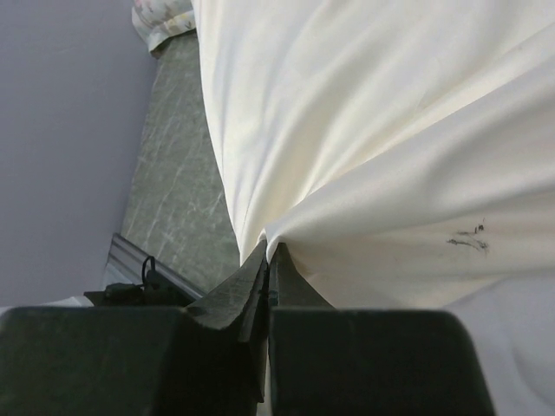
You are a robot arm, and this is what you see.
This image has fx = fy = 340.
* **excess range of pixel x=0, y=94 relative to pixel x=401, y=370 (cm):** 55.6
